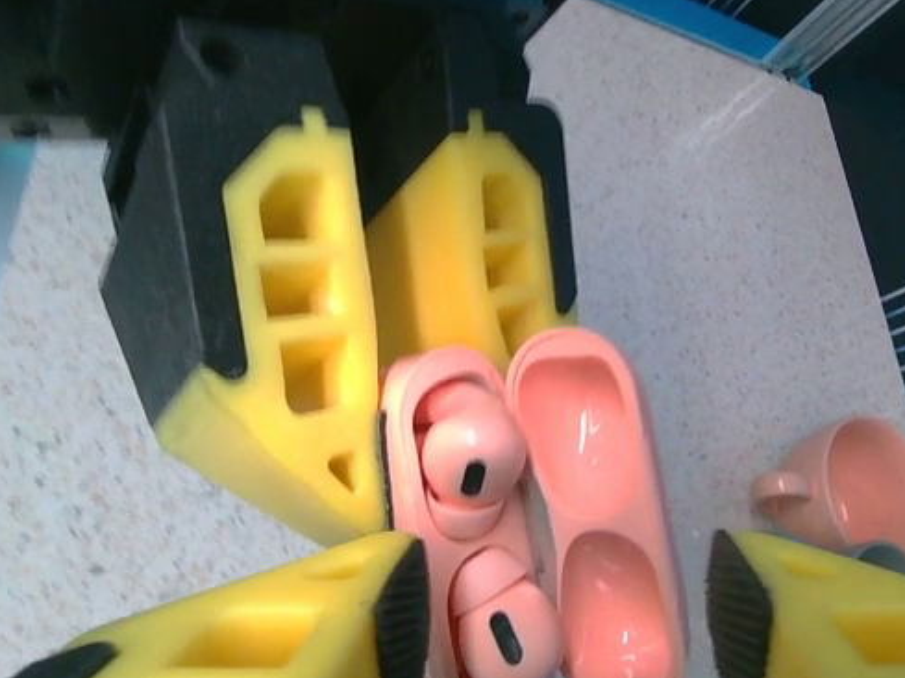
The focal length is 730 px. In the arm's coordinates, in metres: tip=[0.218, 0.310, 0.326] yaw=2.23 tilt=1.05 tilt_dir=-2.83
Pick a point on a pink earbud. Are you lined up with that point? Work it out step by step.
Pink earbud: at (508, 623)
Going straight down, the gripper lands at: (523, 578)
Offset right in the picture ≈ -0.002 m
Offset up in the picture ≈ -0.006 m
Picture right, in the arm's axes = (cos(yaw), sin(yaw)) = (cos(2.23), sin(2.23)) = (-0.612, 0.790)
Picture up, in the arm's axes = (-sin(yaw), cos(yaw)) = (-0.790, -0.612)
Move = offset right · picture right + offset up · picture up = -0.002 · (-0.612, 0.790) + (-0.006) · (-0.790, -0.612) = (0.006, 0.002) m
Goal = tip + move = (0.218, 0.310) + (0.006, 0.002) = (0.224, 0.312) m
Distance to move = √(0.006² + 0.002²) = 0.006 m
Lined up (within 0.02 m)? 0.006 < 0.02, so yes
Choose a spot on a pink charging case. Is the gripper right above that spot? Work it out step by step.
Pink charging case: at (574, 393)
Going straight down, the gripper lands at: (523, 578)
Offset right in the picture ≈ 0.003 m
Offset up in the picture ≈ 0.025 m
Picture right, in the arm's axes = (cos(yaw), sin(yaw)) = (cos(2.23), sin(2.23)) = (-0.612, 0.790)
Picture up, in the arm's axes = (-sin(yaw), cos(yaw)) = (-0.790, -0.612)
Move = offset right · picture right + offset up · picture up = 0.003 · (-0.612, 0.790) + 0.025 · (-0.790, -0.612) = (-0.022, -0.013) m
Goal = tip + move = (0.218, 0.310) + (-0.022, -0.013) = (0.196, 0.297) m
Distance to move = √((-0.022)² + (-0.013)²) = 0.026 m
Lined up (within 0.02 m)? 0.026 ≥ 0.02, so no
